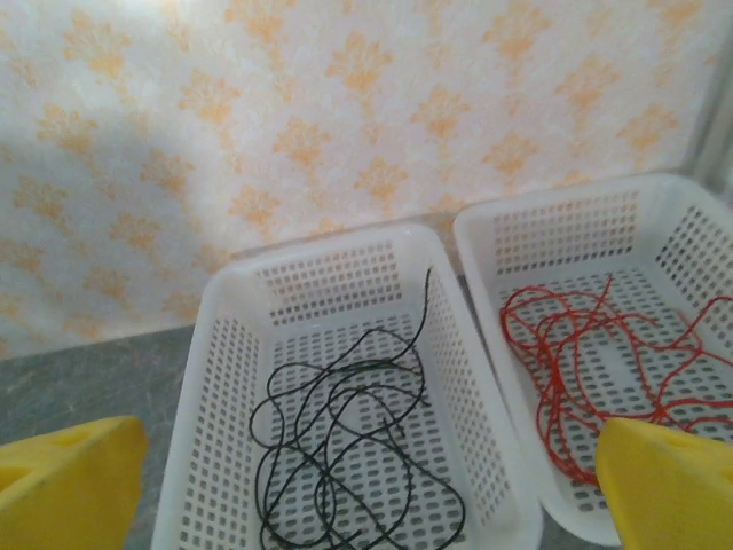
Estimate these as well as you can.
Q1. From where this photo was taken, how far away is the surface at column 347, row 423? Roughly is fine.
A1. 46 centimetres from the camera.

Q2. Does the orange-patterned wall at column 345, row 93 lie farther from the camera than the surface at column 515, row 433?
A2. Yes.

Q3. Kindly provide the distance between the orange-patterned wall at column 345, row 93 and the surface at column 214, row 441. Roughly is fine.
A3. Estimated: 34 centimetres.

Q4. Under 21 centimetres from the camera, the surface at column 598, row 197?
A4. No.

